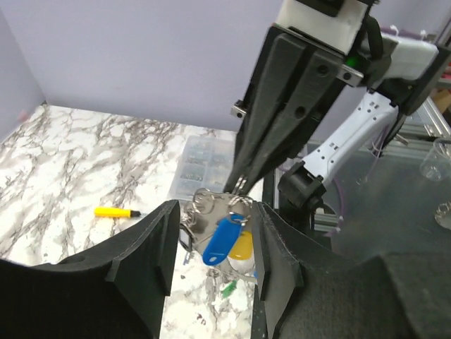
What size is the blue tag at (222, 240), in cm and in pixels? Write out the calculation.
True span ≈ 4.6 cm
Endpoints: (210, 265), (237, 214)
Span in pixels = √((237 − 210)² + (265 − 214)²) = 58 px
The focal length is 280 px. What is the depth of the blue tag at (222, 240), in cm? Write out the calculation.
Distance from the camera = focal length × true span ÷ span in pixels = 280 × 4.6 ÷ 58 = 22.2 cm
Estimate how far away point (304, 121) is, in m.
0.226
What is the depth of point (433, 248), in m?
0.610
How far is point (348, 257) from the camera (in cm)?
58.2
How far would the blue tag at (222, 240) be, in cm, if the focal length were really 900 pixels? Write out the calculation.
Distance from the camera = focal length × true span ÷ span in pixels = 900 × 4.6 ÷ 58 = 71.4 cm
